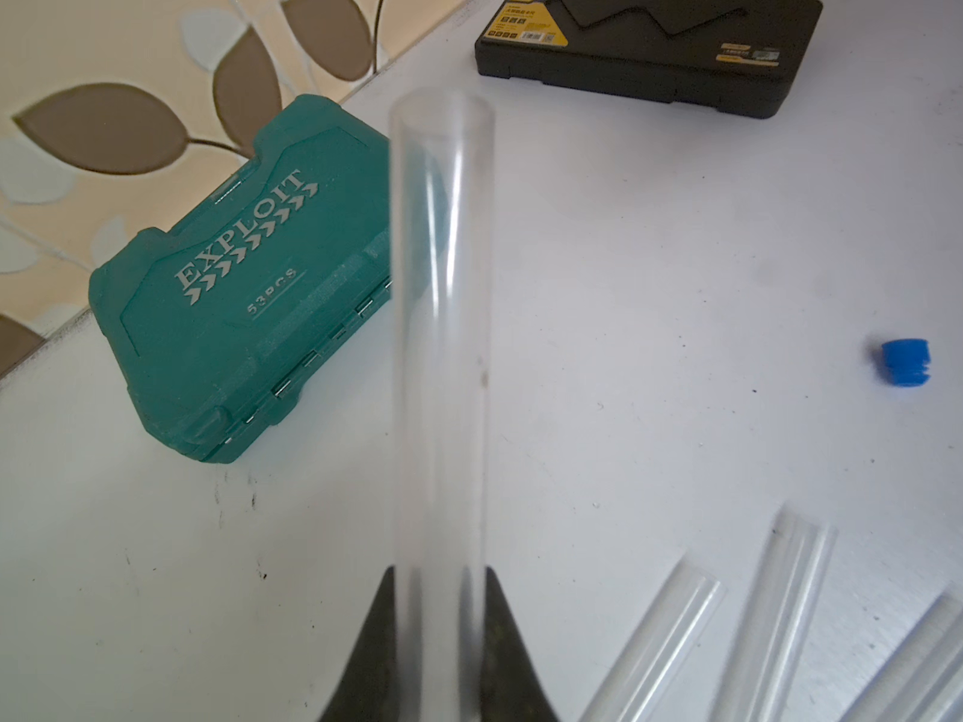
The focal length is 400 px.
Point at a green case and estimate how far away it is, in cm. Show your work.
Pixel: (251, 280)
Opposite edges: (130, 399), (389, 158)
Size in the image = sqrt((389 - 130)**2 + (399 - 158)**2) = 354 px
True size ~ 22.2 cm
Distance = focal length * true size / size in the image = 400 * 22.2 / 354 = 25.1 cm
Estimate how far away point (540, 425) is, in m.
0.239
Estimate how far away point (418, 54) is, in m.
0.419
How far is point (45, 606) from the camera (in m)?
0.270
